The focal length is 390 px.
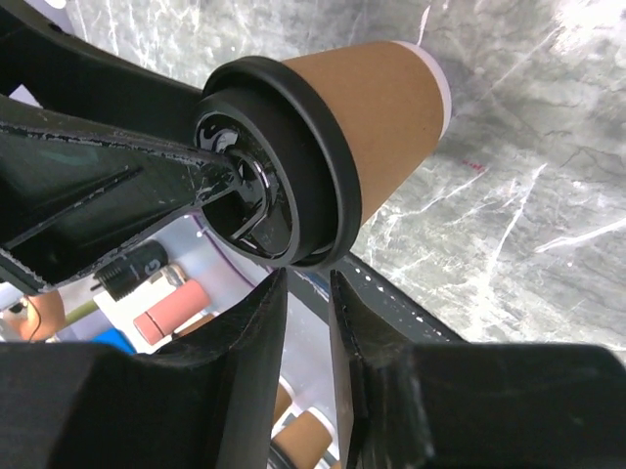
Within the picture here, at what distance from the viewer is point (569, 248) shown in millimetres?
184

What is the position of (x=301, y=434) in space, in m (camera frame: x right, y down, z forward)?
(-0.029, 0.315, 0.596)

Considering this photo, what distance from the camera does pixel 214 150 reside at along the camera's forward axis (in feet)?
0.479

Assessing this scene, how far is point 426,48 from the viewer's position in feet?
0.593

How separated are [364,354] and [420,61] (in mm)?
144

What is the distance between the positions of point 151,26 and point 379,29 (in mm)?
265

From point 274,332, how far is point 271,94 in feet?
0.261

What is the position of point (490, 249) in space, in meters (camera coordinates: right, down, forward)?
(0.096, 0.010, 0.217)

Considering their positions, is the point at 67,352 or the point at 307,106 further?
the point at 307,106

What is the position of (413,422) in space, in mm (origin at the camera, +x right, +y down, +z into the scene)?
(9, 18, 37)

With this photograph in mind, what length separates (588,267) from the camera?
18.2 cm

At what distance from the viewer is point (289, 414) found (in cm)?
70.6

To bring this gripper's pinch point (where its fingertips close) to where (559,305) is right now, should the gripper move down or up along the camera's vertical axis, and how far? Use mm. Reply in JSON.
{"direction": "down", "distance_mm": 21}

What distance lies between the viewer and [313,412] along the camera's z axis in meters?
0.634

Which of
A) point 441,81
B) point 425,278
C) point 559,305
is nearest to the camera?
point 441,81

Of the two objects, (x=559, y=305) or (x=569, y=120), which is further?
(x=559, y=305)

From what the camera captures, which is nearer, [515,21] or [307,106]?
[307,106]

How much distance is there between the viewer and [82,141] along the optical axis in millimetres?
121

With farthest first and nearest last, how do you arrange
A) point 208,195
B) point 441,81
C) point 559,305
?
point 559,305 > point 441,81 > point 208,195

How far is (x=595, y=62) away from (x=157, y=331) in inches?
28.61

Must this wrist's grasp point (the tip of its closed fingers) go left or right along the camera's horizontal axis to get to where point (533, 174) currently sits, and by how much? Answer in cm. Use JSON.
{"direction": "right", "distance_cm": 10.4}

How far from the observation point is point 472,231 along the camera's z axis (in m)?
0.219

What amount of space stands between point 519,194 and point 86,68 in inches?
8.11

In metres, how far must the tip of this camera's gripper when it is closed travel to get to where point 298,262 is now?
0.014

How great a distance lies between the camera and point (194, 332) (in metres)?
0.087

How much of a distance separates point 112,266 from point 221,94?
0.733m

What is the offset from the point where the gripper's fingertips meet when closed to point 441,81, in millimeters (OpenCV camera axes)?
(61, -88, 27)
